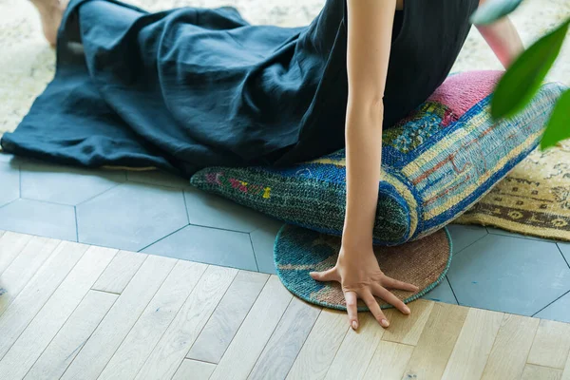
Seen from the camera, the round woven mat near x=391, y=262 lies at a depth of 2.2 m.
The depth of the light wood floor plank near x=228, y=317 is 2.1 m.
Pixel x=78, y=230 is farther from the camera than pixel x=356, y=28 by 0.4 m.
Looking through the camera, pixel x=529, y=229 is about 2.3 m away.
